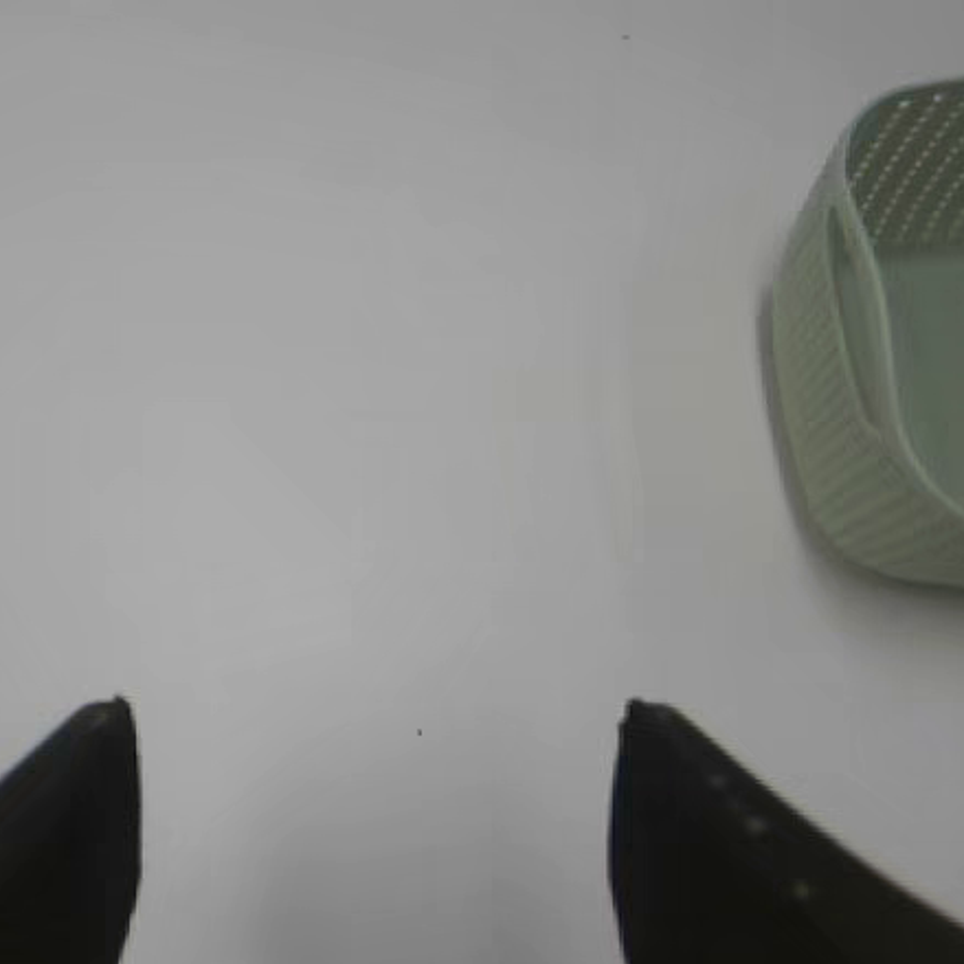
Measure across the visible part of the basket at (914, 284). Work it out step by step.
Real span ≈ 14.9 cm
Edges: (912, 88), (912, 578)
Apparent span = 578 − 88 = 490 px
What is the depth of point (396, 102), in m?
0.43
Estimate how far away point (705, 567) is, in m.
0.38
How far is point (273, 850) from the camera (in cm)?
34.6
